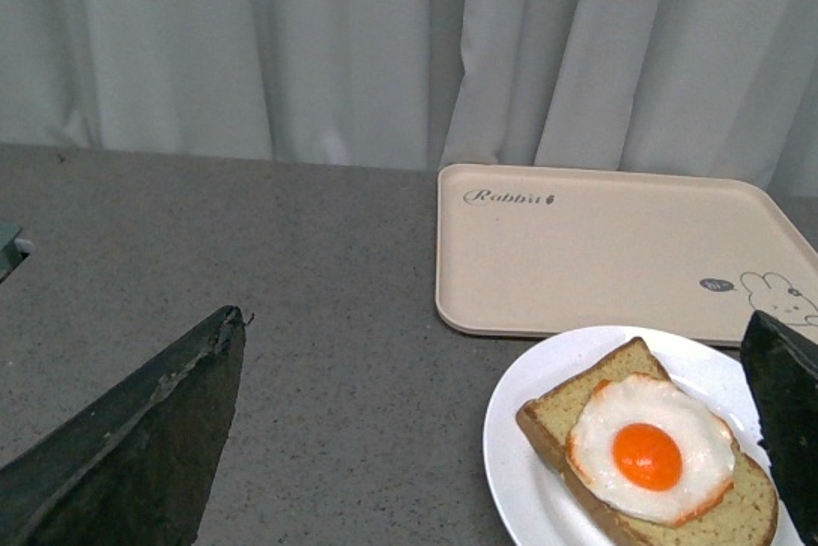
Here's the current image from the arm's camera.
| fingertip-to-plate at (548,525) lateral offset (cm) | right by 6 |
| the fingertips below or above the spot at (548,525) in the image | above |
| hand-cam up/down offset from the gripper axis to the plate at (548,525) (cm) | down by 25 |
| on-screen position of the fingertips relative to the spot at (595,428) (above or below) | above |
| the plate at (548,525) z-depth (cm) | 34 |
